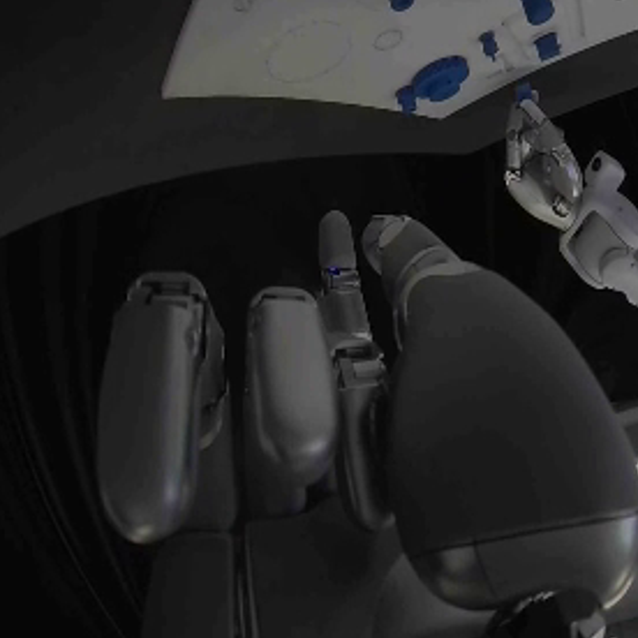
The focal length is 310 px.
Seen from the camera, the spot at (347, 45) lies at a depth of 7in.
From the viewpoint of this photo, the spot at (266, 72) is 8in away.
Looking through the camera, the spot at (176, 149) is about 10in away.
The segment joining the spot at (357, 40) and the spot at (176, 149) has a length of 7in.
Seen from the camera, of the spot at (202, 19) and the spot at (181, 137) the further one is the spot at (181, 137).
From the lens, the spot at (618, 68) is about 11in away.
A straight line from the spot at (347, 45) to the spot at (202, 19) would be 4in long.
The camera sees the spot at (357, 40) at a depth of 7in.
